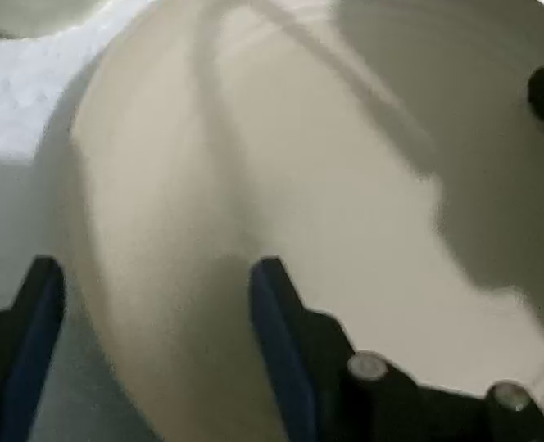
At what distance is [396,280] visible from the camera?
143mm

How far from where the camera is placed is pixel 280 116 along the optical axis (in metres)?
0.16

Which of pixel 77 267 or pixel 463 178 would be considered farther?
pixel 463 178

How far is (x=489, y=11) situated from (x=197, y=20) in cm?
11.6

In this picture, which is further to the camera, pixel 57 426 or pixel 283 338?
pixel 57 426

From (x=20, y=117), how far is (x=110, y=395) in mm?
110

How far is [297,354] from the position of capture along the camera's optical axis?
0.285 ft

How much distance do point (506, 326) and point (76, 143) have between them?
132mm

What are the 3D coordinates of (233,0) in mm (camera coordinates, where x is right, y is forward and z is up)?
(-11, 166, 78)

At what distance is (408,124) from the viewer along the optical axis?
0.558ft

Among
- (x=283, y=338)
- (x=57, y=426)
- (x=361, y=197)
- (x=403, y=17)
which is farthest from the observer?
(x=403, y=17)

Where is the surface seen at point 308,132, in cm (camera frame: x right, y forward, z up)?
(1.2, 16.3, 2.9)

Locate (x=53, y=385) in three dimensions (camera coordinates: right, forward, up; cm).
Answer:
(-5.7, 12.3, -4.7)

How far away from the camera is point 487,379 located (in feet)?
0.41

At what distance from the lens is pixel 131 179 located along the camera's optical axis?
13.3 cm

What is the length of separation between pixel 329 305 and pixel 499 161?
0.08 metres

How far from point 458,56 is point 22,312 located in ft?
0.56

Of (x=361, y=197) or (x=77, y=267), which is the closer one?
(x=77, y=267)

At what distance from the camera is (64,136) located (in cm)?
16.6

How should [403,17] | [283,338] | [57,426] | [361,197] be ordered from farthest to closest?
[403,17]
[361,197]
[57,426]
[283,338]

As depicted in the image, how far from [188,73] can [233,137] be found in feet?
0.09

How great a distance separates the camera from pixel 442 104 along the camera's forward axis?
0.570ft

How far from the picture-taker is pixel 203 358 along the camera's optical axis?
0.12m
